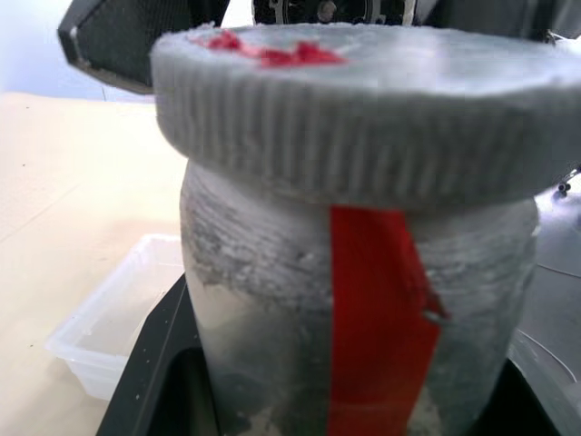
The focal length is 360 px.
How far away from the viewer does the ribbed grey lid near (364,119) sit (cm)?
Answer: roughly 4.5 centimetres
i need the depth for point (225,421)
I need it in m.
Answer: roughly 0.062 metres
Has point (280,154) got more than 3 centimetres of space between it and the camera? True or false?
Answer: true
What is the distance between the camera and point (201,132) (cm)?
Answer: roughly 5.4 centimetres
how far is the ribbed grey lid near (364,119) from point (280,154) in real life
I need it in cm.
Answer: roughly 1.2 centimetres
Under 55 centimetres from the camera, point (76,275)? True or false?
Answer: true
